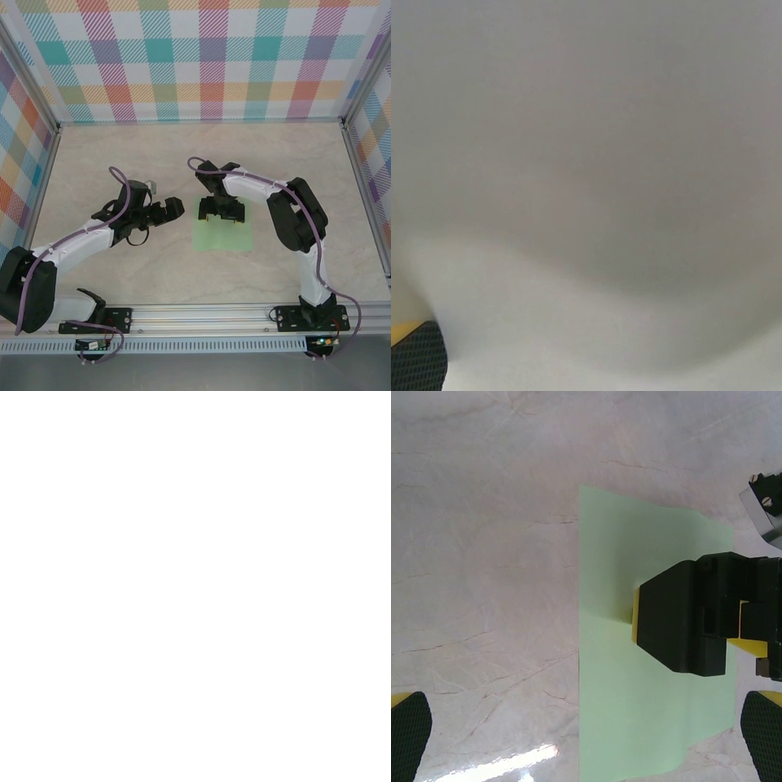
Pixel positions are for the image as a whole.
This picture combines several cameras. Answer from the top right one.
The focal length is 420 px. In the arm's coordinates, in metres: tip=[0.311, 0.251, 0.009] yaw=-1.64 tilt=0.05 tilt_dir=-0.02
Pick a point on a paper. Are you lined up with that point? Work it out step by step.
Paper: at (638, 342)
Where the gripper would land: (639, 340)
Error right in the image ≈ 0.000 m
Error up in the image ≈ 0.000 m
Image right, in the arm's axes = (cos(yaw), sin(yaw)) = (cos(-1.64), sin(-1.64)) = (-0.069, -0.998)
Image up, in the arm's axes = (-sin(yaw), cos(yaw)) = (0.998, -0.069)
Move = error right × image right + error up × image up = 0.000 × (-0.069, -0.998) + 0.000 × (0.998, -0.069) = (0.000, 0.000) m
New position = tip + move = (0.311, 0.251) + (0.000, 0.000) = (0.311, 0.251) m
Length of the move = √(0.000² + 0.000²) = 0.000 m
Lined up (within 0.02 m)? 0.000 < 0.02, so yes
